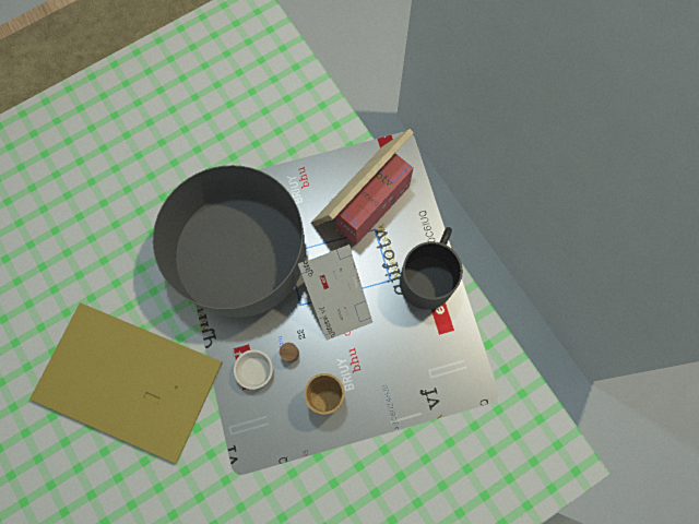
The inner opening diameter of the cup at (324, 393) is 44 mm.
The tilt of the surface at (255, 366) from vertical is 90 degrees.
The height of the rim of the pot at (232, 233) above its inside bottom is 86 mm.
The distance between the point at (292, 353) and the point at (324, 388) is 64 mm.
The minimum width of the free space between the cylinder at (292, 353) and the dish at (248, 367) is 14 mm.
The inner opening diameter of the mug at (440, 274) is 70 mm.
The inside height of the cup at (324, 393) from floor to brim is 48 mm.
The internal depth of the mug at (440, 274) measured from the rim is 63 mm.
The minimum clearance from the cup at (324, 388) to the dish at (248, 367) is 50 mm.
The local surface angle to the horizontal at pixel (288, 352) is 1 degree.
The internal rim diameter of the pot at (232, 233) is 186 mm.
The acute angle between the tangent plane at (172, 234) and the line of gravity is 4 degrees.
